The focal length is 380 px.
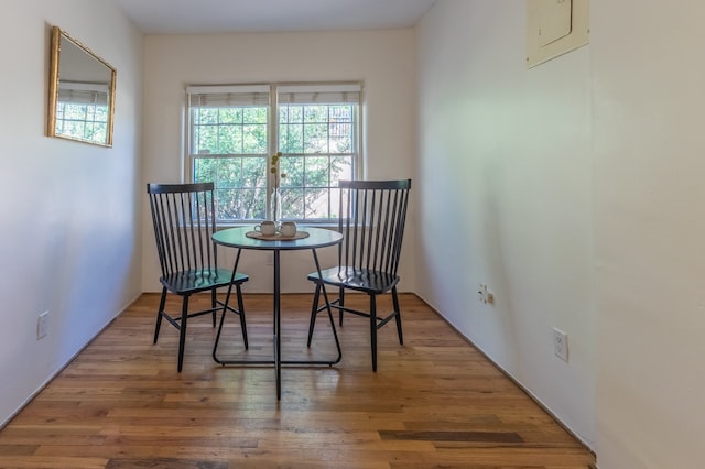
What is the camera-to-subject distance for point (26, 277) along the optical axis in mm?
1772

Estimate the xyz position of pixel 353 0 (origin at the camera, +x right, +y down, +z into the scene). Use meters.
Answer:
(0.00, -1.78, 2.88)

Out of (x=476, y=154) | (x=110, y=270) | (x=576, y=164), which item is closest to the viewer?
(x=576, y=164)

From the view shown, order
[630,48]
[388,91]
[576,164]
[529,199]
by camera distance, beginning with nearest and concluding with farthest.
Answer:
[630,48] → [576,164] → [529,199] → [388,91]

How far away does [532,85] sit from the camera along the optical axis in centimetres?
172

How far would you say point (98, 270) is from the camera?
101 inches

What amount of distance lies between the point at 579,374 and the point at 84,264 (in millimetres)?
2717

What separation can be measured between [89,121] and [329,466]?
239 centimetres

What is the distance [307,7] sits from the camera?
9.70 feet

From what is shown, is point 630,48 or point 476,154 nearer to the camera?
point 630,48

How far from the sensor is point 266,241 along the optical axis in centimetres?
194

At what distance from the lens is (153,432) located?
1.53 meters

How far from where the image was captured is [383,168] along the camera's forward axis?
3504mm

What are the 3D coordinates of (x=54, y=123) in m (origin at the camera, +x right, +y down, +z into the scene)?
(-1.53, -0.57, 1.94)

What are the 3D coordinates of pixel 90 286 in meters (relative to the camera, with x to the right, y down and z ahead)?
(-1.69, 0.34, 2.44)

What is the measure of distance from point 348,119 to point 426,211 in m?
1.18

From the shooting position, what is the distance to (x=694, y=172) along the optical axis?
883mm

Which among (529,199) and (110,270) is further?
(110,270)

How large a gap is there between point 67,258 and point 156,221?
19.7 inches

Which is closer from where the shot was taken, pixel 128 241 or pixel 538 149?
pixel 538 149

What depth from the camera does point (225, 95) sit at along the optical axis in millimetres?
3494

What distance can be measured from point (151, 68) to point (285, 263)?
6.99 feet

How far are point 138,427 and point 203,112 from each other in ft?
9.31
